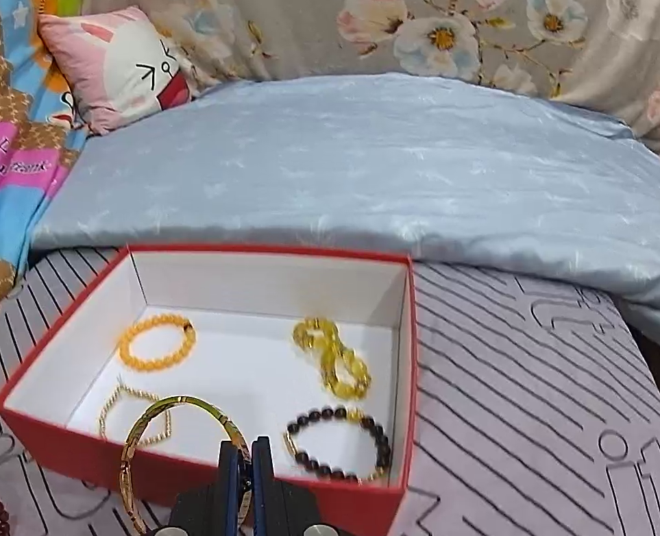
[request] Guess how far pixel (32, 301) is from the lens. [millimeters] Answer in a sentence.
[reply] Pixel (32, 301) sits about 374 mm away.
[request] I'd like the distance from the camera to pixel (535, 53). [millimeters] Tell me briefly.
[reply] Approximately 932 mm.
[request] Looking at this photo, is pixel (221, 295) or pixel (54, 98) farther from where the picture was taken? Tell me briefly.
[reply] Farther: pixel (54, 98)
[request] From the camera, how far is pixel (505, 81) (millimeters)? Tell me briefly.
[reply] Approximately 1015 mm.
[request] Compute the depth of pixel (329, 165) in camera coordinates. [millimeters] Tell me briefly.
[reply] Depth: 554 mm.
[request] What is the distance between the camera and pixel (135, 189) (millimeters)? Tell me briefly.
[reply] About 515 mm.
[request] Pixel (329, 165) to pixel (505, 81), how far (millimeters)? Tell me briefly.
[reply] Best guess: 775 mm.
